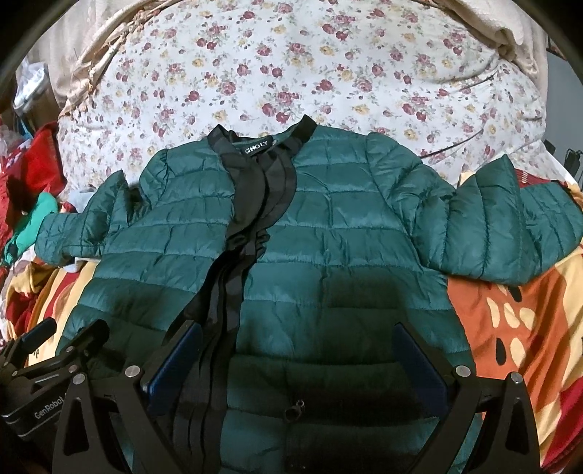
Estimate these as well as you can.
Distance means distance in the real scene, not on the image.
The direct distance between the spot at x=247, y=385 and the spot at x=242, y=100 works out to 431 mm.
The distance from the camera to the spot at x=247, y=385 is 137 mm.
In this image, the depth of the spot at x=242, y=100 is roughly 332 mm.
